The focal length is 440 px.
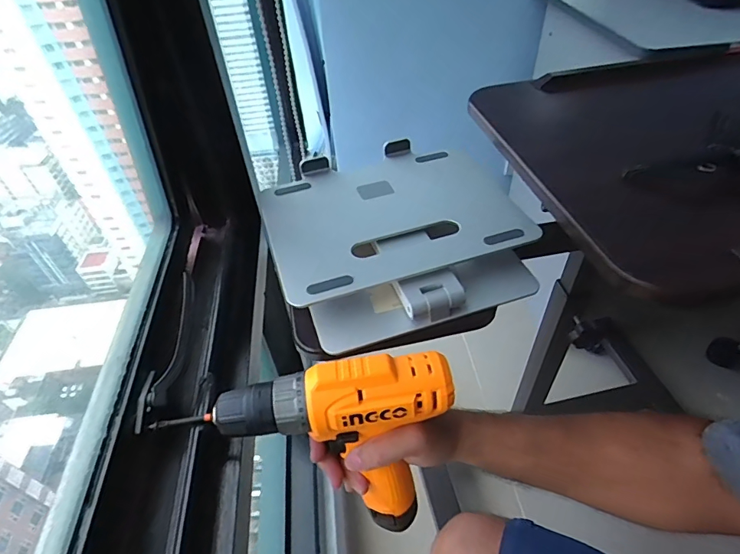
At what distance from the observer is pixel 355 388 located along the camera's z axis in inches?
13.30

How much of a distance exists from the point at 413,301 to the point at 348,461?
15.2cm

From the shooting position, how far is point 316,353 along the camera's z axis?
0.420 m

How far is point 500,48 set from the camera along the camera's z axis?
982mm

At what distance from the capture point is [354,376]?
0.339 meters

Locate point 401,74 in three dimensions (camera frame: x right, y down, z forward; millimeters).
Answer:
(83, -545, 1190)

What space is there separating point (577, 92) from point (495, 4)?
0.315m

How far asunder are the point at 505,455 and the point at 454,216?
0.245 meters

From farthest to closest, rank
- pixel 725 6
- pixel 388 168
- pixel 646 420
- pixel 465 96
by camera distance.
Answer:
pixel 465 96
pixel 725 6
pixel 388 168
pixel 646 420

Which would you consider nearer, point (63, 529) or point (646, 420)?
point (63, 529)

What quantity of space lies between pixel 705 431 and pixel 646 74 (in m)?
0.476

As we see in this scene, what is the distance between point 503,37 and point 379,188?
0.629 meters

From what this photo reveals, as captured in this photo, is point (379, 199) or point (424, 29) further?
point (424, 29)

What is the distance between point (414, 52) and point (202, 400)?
38.28 inches

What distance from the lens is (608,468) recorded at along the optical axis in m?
0.390

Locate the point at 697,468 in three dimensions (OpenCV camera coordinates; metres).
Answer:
(0.278, 0.163, 0.376)

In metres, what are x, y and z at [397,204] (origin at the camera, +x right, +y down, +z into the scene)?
(0.033, -0.084, 0.515)

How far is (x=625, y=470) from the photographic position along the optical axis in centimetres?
38.7

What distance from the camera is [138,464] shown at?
336mm

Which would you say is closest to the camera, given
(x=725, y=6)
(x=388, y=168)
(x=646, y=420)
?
(x=646, y=420)

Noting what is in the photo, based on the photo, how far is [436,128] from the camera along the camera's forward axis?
4.411 feet

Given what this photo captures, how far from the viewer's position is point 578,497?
1.361 ft

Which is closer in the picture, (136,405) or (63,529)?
(63,529)
